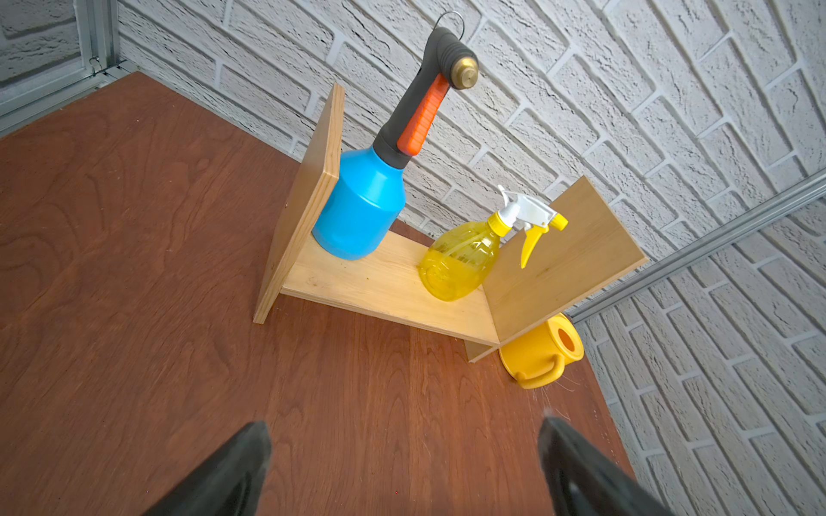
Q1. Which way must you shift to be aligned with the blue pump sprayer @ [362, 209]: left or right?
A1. It's left for the blue pump sprayer @ [362, 209].

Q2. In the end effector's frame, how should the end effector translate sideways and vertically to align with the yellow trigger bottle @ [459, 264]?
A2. You'd move 73 millimetres to the right and 90 millimetres down.

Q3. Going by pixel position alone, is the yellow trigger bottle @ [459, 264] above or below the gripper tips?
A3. The yellow trigger bottle @ [459, 264] appears above the gripper tips in the picture.

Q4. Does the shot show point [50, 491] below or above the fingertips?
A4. Point [50, 491] appears below the fingertips in the shot.

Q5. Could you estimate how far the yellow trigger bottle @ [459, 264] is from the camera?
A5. Looks like 399 millimetres.

